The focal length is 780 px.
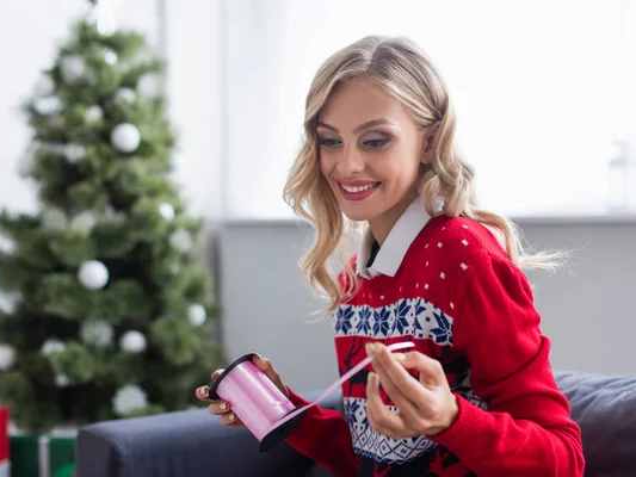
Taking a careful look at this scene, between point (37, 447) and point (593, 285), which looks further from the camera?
point (37, 447)

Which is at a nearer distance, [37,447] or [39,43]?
[37,447]

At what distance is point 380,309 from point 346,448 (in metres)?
0.30

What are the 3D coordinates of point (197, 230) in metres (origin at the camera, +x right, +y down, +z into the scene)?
(-0.40, -0.03, 2.61)

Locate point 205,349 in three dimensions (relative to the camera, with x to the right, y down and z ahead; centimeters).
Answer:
(-37, 37, 257)

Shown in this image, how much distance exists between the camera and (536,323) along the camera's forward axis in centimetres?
105

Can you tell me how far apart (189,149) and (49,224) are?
854mm

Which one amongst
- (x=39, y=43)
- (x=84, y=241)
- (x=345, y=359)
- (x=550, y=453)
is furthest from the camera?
(x=39, y=43)

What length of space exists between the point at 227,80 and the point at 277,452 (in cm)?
176

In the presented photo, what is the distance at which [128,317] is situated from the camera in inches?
96.9

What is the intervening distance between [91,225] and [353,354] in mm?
1325

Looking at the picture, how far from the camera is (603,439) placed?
4.24ft

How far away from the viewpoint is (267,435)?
1070mm

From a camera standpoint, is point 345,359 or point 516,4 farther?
point 516,4

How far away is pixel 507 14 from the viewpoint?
7.05 feet

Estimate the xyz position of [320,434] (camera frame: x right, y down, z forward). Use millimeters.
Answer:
(4, 336, 1342)

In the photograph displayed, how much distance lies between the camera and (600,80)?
1.97m

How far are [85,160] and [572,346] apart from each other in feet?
4.86

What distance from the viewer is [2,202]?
2.99m

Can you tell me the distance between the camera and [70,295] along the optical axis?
7.58ft

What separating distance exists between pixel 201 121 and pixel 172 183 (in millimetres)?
629

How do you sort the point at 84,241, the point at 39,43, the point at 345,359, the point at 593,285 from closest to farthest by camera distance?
the point at 345,359 → the point at 593,285 → the point at 84,241 → the point at 39,43

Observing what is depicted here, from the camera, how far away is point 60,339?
8.07 feet
